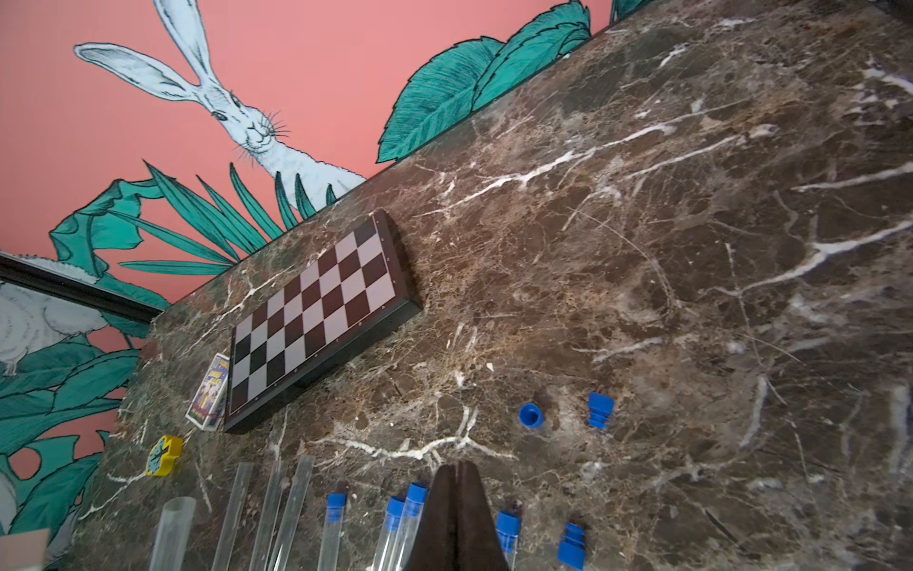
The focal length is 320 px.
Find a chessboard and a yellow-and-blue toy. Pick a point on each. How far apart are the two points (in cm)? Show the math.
Chessboard: pixel (344, 304), depth ≈ 36.5 cm
Yellow-and-blue toy: pixel (166, 450), depth ≈ 44.8 cm
Offset in the image plane ≈ 33.9 cm
Depth offset = 44.8 - 36.5 = 8.3 cm
Straight-line distance = √(offset in the image plane² + depth offset²) = √(33.9² + 8.3²) = 34.9 cm
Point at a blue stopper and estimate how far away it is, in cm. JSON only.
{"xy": [530, 413], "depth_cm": 23.8}
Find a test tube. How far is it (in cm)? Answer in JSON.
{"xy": [337, 498], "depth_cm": 29.3}
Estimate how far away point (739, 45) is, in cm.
29.1
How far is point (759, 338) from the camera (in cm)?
20.4
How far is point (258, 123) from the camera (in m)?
0.45
